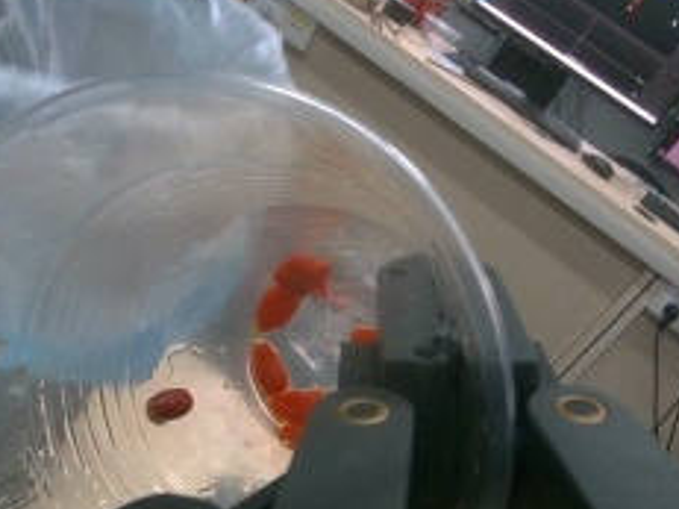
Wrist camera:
<question>In terms of depth, which comes first from the camera: the cup seen at (177, 351) or the point at (654, 122)?</question>
<answer>The cup seen at (177, 351).</answer>
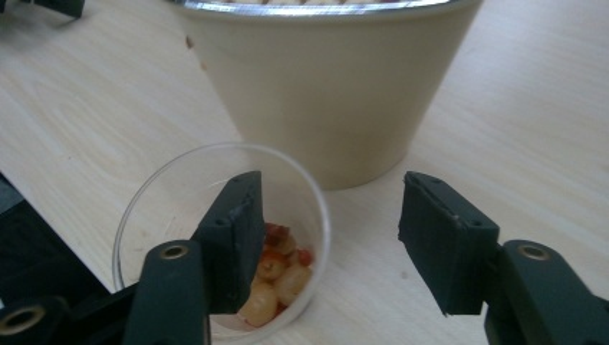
<question>In terms of depth, which comes first from the camera: the point at (42, 109) or the point at (308, 328)?</question>
<answer>The point at (308, 328).</answer>
